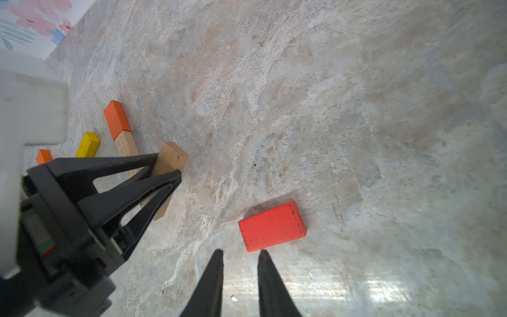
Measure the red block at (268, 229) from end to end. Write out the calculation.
Physical size ≈ 6.2 cm
Opposite edges: (243, 239), (301, 217)
Size in the image = √((301 - 243)² + (239 - 217)²) = 62 px
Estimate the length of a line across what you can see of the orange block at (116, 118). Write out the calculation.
Physical size ≈ 3.2 cm
Opposite edges: (107, 122), (125, 115)
Size in the image = √((125 - 107)² + (122 - 115)²) = 19 px
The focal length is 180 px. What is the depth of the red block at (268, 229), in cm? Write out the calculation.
Depth = focal length × physical size / size in the image = 180 × 6.2 / 62 = 18.0 cm
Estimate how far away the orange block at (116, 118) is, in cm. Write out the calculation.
Depth = focal length × physical size / size in the image = 180 × 3.2 / 19 = 30.3 cm
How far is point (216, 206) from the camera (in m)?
0.215
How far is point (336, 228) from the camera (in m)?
0.160
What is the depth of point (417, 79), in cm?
14.1
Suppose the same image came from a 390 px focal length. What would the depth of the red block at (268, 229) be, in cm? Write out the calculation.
Depth = focal length × physical size / size in the image = 390 × 6.2 / 62 = 39.0 cm
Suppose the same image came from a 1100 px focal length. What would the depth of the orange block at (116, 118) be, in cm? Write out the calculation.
Depth = focal length × physical size / size in the image = 1100 × 3.2 / 19 = 185.3 cm
